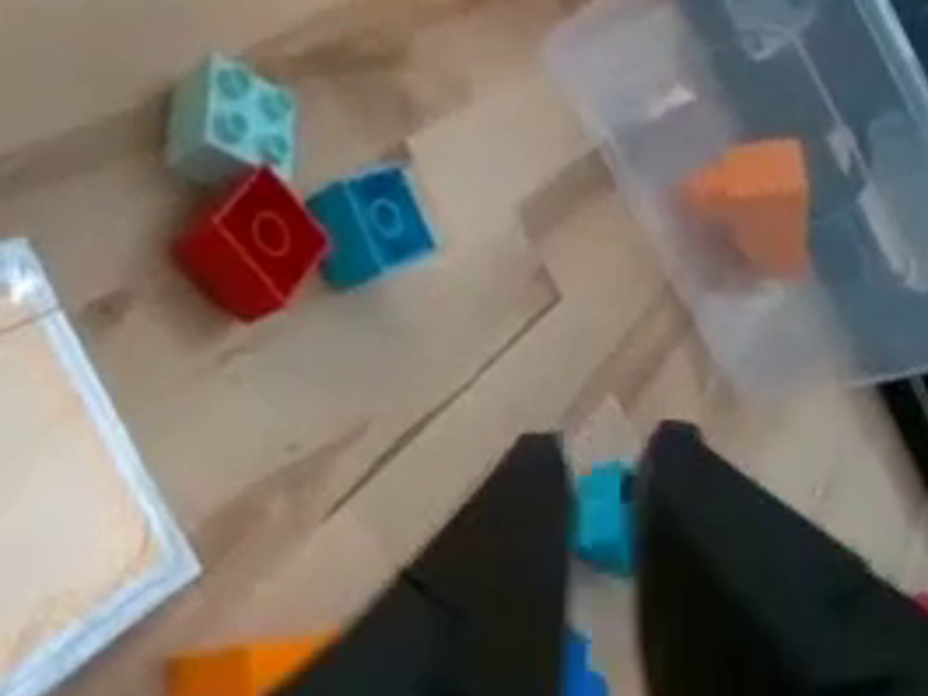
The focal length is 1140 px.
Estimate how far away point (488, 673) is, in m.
0.06
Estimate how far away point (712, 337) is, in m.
0.55
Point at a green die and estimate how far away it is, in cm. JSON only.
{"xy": [236, 113], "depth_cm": 32.7}
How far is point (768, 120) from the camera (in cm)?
48.7
